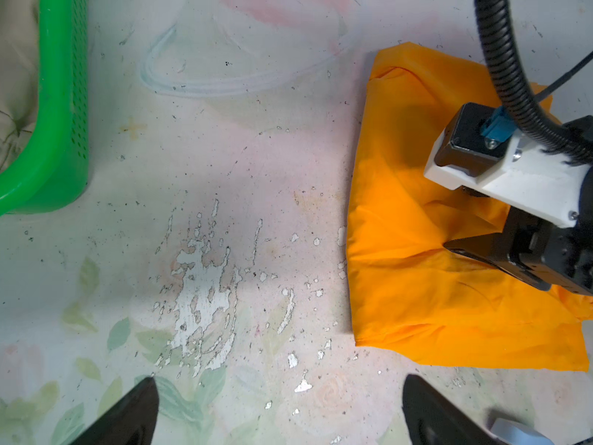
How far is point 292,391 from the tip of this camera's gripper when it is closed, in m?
0.159

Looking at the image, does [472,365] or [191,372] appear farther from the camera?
[472,365]

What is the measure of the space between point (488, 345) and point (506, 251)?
12.8 cm

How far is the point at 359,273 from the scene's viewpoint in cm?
23.9

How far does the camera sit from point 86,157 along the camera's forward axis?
0.205m

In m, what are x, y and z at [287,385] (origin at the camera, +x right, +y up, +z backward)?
(-0.009, -0.141, -0.222)

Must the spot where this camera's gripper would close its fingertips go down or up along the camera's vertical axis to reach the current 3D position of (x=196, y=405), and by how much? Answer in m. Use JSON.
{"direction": "down", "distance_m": 0.090}

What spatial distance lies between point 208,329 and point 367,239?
16.7 centimetres

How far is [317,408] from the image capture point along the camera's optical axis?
0.733 feet

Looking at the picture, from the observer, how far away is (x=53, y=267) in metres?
0.195

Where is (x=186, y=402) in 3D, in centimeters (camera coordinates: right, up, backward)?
(-9.5, -14.5, -19.8)

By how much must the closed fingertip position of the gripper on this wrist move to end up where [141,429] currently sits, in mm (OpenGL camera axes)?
(-43, -5, 17)

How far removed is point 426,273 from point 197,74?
293 millimetres

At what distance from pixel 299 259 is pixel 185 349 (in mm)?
129

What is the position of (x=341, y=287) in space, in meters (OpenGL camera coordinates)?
(0.045, -0.063, -0.253)

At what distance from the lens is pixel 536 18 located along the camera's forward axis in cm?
40.1

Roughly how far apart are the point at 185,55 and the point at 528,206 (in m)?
0.314

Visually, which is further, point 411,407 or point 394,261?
point 394,261

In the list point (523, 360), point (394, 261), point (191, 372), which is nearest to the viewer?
point (191, 372)

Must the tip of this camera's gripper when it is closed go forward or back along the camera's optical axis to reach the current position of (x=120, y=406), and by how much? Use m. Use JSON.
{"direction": "back", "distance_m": 0.019}

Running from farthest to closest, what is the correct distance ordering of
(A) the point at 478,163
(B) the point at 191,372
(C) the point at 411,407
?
(B) the point at 191,372 → (A) the point at 478,163 → (C) the point at 411,407

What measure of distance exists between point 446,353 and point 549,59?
41.3cm

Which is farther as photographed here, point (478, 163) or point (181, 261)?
point (181, 261)

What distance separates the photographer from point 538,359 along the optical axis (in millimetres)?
274

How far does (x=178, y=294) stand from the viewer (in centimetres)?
21.5

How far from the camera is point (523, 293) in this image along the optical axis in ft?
0.824

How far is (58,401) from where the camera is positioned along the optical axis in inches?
6.93
